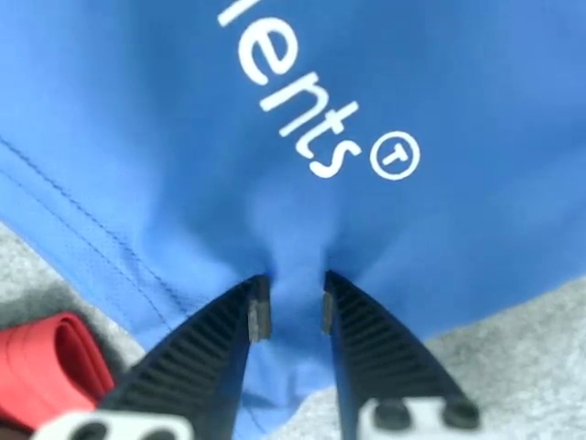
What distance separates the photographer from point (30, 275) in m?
0.124

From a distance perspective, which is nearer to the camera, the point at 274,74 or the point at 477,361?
the point at 274,74

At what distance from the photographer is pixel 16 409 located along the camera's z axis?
124mm

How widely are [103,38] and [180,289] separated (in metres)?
0.070

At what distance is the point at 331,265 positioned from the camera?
4.95 inches

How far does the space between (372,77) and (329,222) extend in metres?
0.041

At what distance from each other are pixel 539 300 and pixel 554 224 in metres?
0.036

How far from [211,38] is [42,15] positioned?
3.6cm

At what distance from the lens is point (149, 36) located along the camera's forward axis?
0.307 ft

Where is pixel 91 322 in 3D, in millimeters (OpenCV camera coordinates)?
(-60, 33, 130)

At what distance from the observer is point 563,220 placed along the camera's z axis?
0.124 meters

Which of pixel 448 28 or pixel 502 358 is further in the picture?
pixel 502 358

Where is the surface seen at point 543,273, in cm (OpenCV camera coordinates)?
(8.3, 1.8, 13.3)

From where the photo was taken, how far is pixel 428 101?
0.109 meters

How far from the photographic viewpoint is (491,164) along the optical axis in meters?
0.118

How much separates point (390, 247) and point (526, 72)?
0.058m

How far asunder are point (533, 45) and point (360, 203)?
0.058 metres

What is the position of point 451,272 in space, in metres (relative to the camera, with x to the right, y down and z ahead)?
(0.052, 0.017, 0.130)

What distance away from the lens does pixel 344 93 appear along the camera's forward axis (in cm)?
10.6

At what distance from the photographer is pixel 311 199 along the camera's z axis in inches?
4.68

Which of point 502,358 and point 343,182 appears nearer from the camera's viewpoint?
point 343,182
